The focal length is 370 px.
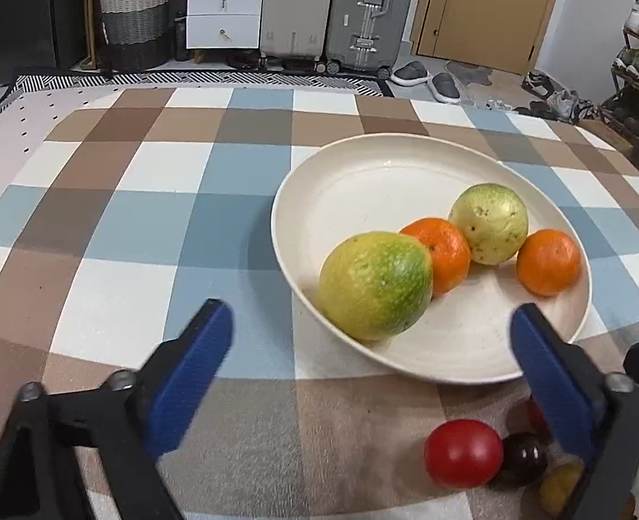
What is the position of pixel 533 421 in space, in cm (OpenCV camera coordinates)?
(10.1, 8.5, 14.8)

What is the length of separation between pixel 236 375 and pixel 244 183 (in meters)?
0.140

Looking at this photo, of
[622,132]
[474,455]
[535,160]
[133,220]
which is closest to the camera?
[474,455]

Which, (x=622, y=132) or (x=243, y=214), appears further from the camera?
(x=622, y=132)

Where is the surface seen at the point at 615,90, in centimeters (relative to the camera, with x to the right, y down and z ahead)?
(153.3, -83.1, 130.4)

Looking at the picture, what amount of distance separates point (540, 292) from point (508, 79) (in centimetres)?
224.6

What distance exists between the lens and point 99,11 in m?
1.284

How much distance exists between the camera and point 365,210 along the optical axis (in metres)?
0.239

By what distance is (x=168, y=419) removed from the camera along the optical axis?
0.072m

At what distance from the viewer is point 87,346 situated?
15.9 centimetres

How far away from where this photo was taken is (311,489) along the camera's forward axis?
0.431ft

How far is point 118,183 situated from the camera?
0.793ft

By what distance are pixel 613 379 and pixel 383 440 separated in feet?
0.354

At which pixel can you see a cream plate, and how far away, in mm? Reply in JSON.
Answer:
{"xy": [381, 179], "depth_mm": 258}

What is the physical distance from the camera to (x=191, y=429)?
14.3 cm

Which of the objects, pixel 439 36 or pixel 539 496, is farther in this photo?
pixel 439 36

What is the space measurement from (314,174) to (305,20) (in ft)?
4.821

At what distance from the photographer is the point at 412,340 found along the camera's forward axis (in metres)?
0.179
